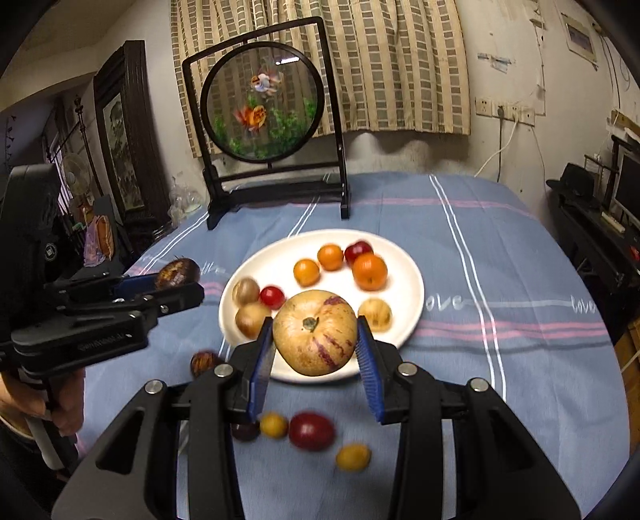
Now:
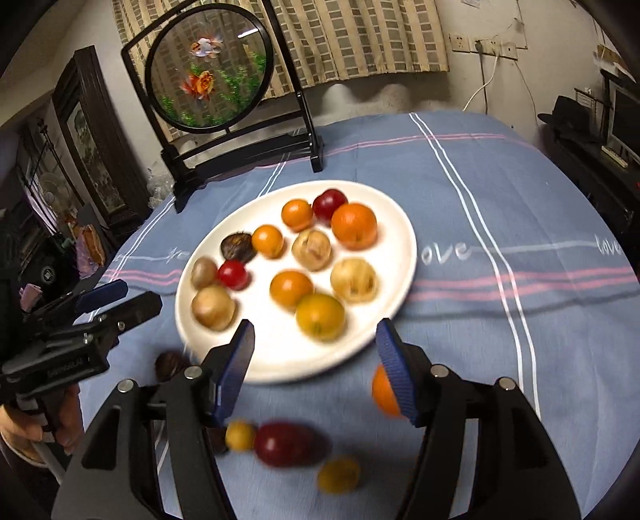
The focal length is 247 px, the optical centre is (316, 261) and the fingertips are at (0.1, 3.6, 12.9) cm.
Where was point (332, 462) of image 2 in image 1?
[347, 448]
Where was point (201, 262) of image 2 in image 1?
[246, 281]
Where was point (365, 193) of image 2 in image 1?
[386, 246]
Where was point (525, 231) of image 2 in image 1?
[510, 290]
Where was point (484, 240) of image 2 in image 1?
[475, 295]
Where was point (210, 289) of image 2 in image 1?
[253, 305]
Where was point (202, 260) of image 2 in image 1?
[247, 280]
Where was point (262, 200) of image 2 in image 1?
[300, 238]
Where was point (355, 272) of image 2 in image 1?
[377, 308]
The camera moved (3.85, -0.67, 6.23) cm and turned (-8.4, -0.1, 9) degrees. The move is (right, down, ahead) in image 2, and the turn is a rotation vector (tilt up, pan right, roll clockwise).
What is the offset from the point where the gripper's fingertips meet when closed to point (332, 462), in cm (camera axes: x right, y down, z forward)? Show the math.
Same point in image 1: (347, 448)
Lens distortion: too large to triangulate
Estimated depth ≈ 11.5 cm
Right of the camera ≈ 1.0 cm
Down from the camera ≈ 12.5 cm
From the fingertips = (right, down, depth) − fingertips = (1.0, 12.5, 11.5) − (0.1, 3.6, 12.9) = (0.9, 8.9, -1.4) cm
If I closed now, would that point be between the fingertips? no
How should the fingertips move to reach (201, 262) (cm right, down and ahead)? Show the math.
Same point in image 1: (246, 281)
Lens distortion: too large to triangulate
Estimated depth ≈ 24.1 cm
Right of the camera ≈ -12.2 cm
Down from the camera ≈ 0.1 cm
From the fingertips = (right, down, depth) − fingertips = (-12.2, 0.1, 24.1) − (0.1, 3.6, 12.9) = (-12.3, -3.5, 11.2) cm
If I closed now, would that point be between the fingertips? no
